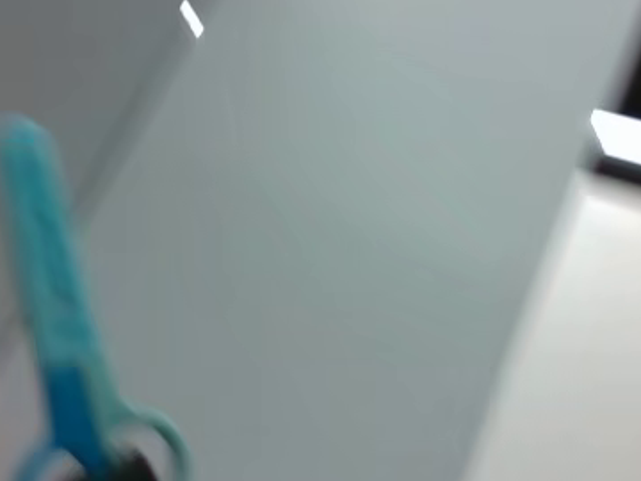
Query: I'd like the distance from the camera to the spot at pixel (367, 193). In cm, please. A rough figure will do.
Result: 98
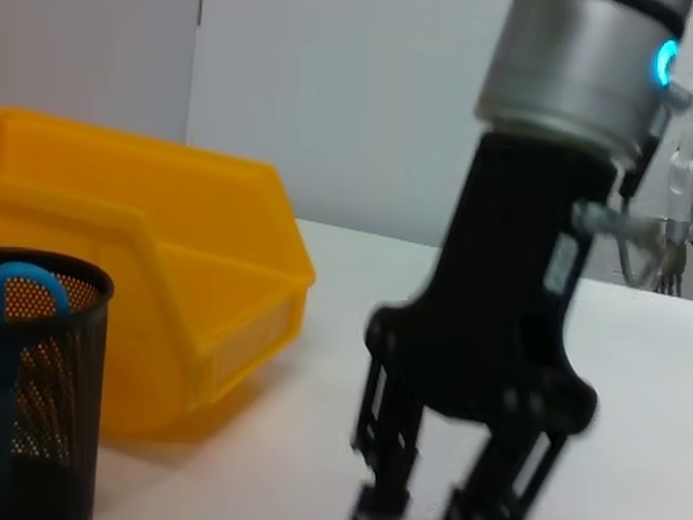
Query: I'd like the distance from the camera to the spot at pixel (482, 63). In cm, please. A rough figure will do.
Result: 88
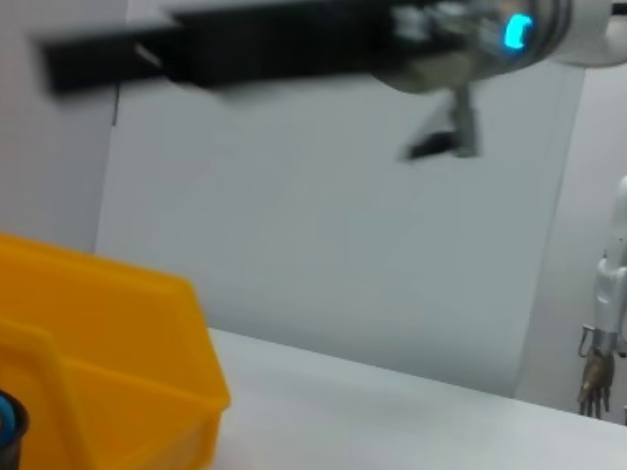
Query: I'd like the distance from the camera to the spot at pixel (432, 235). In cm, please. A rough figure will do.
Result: 88
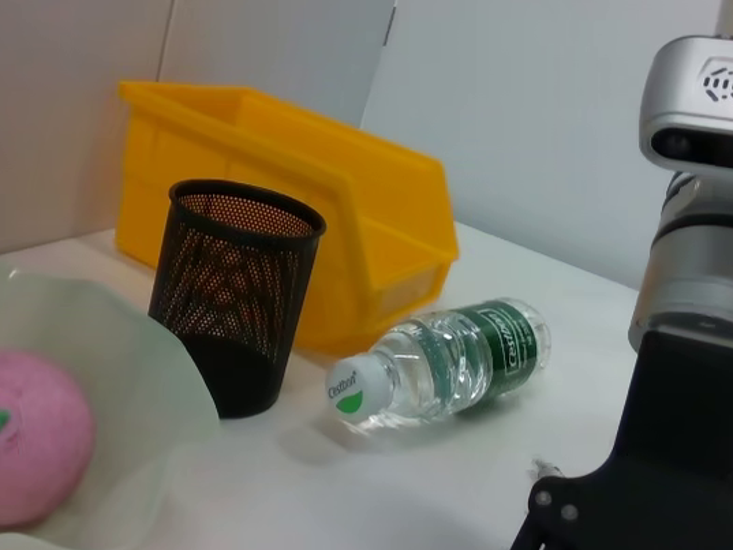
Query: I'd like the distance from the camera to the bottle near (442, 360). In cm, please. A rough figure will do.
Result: 47
